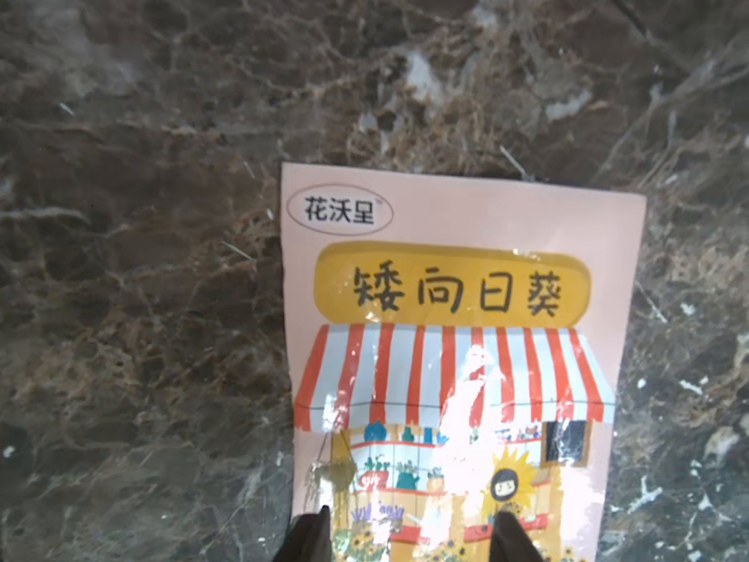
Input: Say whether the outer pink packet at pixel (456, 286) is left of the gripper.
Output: no
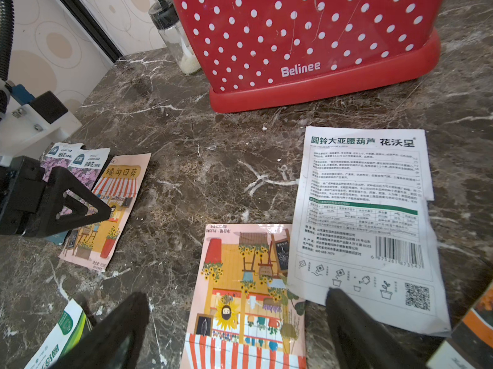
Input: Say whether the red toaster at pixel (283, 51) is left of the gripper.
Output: no
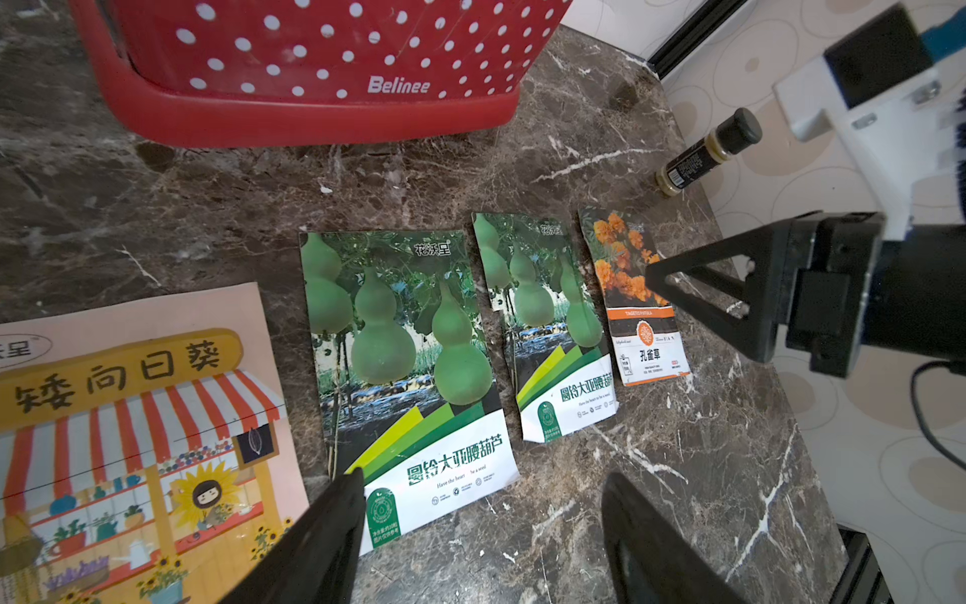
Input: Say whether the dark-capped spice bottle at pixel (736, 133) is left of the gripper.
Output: no
